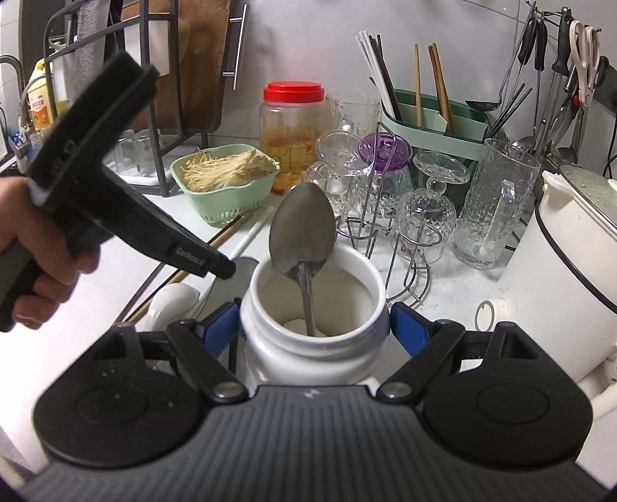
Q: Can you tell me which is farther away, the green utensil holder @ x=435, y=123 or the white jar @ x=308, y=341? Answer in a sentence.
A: That would be the green utensil holder.
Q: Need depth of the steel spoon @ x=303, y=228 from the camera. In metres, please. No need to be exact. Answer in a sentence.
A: That's 0.12 m.
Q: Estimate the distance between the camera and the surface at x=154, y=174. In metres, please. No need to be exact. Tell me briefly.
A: 0.45 m from the camera.
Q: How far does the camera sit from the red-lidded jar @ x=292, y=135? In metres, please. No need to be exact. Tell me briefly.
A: 0.40 m or so.
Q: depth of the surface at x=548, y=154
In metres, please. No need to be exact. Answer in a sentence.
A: The depth is 0.31 m.
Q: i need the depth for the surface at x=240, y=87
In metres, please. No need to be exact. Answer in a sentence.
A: The depth is 0.46 m.
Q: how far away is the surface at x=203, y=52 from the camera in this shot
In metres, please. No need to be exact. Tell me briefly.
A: Roughly 0.37 m from the viewpoint.
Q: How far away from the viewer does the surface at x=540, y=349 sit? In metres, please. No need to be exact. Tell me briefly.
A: 0.06 m.
